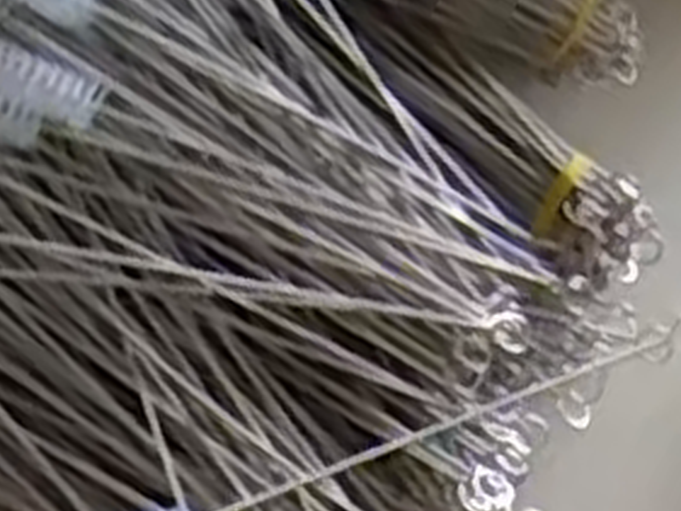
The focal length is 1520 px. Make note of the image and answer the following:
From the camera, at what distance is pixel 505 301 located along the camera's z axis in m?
0.388

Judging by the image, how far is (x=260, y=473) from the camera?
0.361 metres

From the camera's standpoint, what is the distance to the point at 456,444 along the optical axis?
379mm

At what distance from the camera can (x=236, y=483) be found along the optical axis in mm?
358

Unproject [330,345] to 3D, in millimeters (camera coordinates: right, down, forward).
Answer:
(-2, 22, 369)

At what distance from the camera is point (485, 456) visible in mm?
381

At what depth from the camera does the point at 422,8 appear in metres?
0.416

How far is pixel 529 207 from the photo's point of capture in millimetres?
410

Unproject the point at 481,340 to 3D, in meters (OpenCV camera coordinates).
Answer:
(0.036, 0.021, 0.382)

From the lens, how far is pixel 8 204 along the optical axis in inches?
13.34

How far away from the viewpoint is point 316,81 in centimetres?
36.8

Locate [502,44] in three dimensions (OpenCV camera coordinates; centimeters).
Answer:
(4.6, -5.9, 43.0)

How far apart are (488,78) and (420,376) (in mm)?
93
